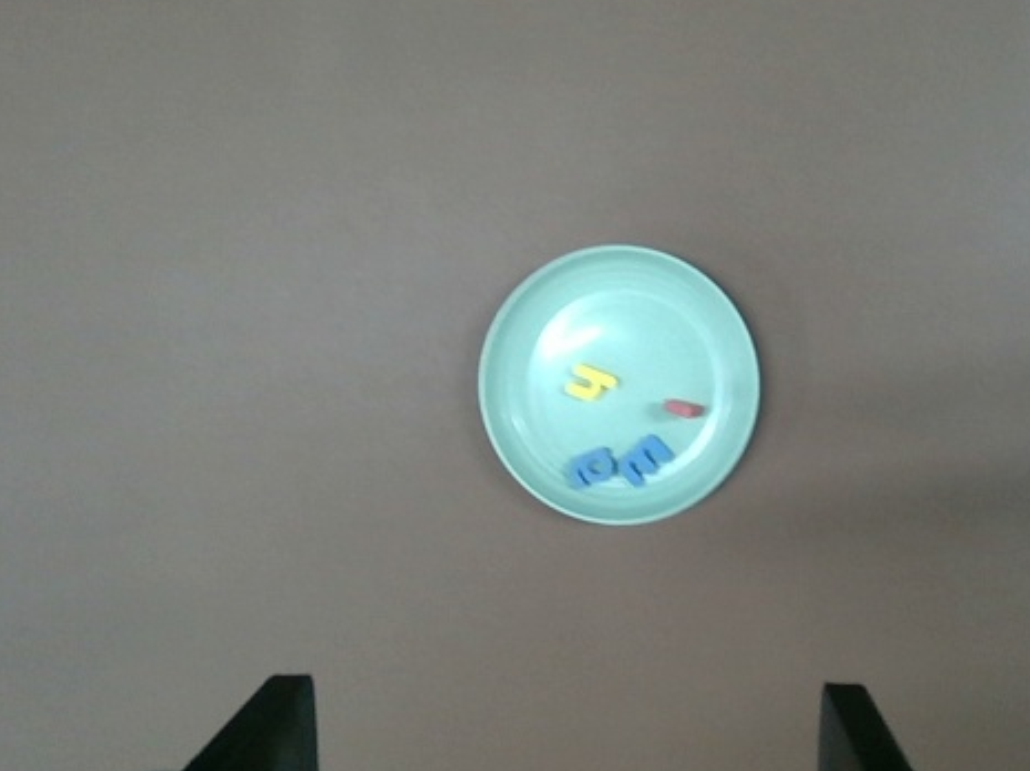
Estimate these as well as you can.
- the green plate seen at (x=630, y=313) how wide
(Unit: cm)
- 20.0 cm.
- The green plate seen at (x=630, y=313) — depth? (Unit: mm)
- 628 mm.
